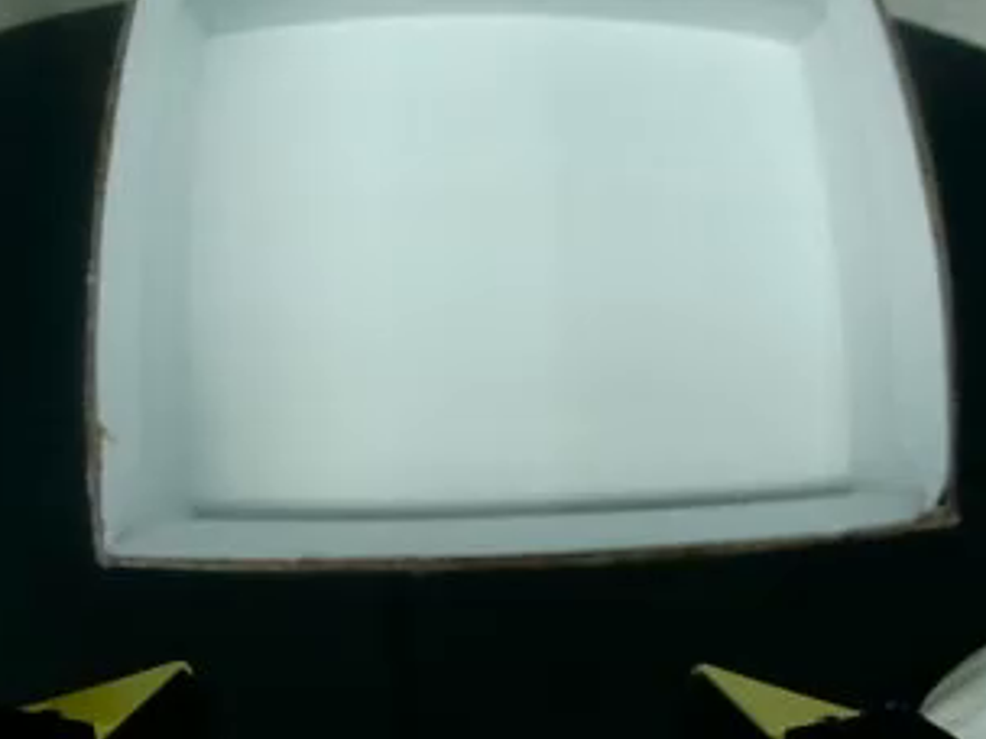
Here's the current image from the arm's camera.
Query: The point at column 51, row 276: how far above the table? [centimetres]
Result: About 0.0 cm
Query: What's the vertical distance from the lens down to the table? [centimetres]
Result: About 34.9 cm
